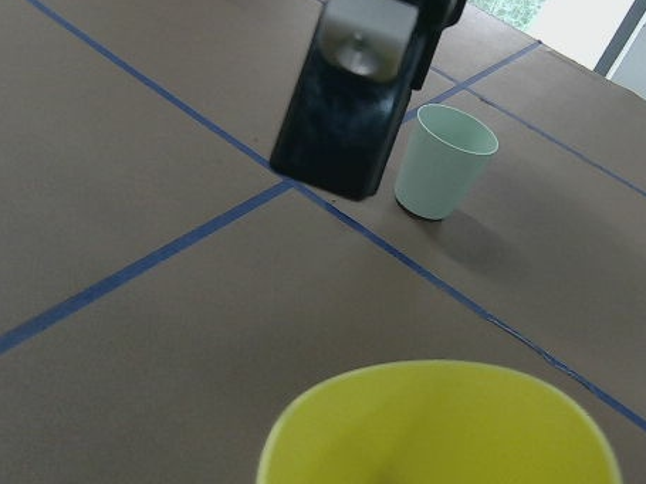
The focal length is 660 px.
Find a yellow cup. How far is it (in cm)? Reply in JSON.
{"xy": [405, 444], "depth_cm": 20.4}
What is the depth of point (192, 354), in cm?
39.1
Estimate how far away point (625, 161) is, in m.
0.894
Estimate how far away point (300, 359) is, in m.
0.418
